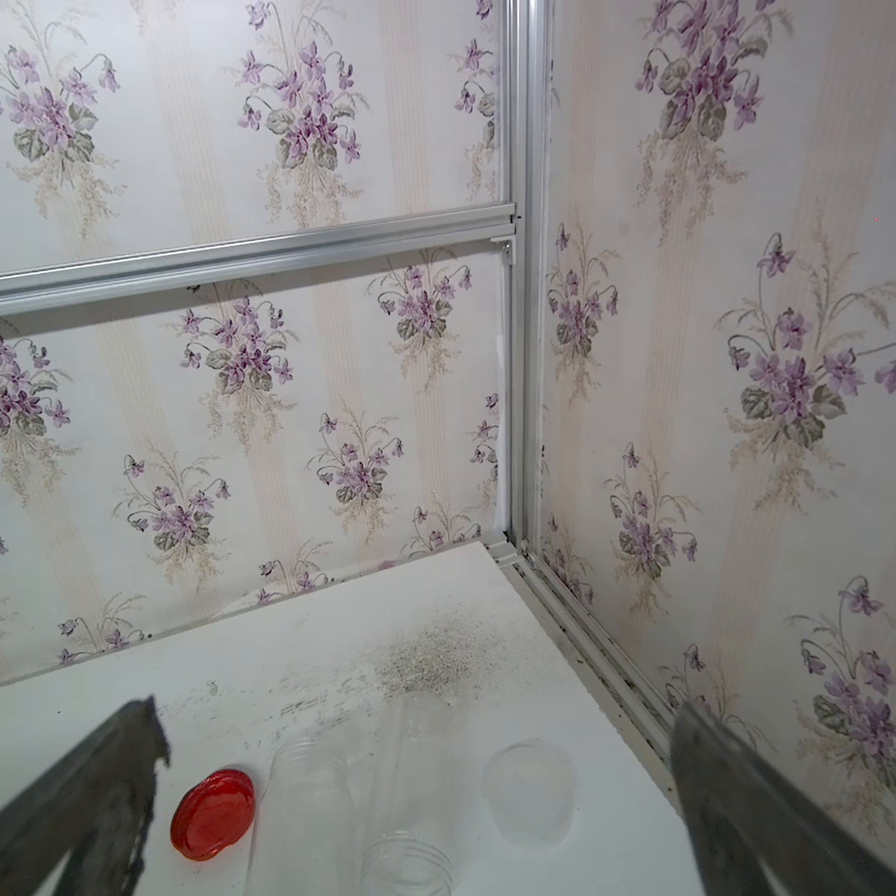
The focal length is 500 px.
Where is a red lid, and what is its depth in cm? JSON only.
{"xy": [213, 816], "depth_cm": 41.3}
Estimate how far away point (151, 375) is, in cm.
53.5
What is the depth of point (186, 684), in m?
0.534
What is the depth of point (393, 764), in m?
0.439
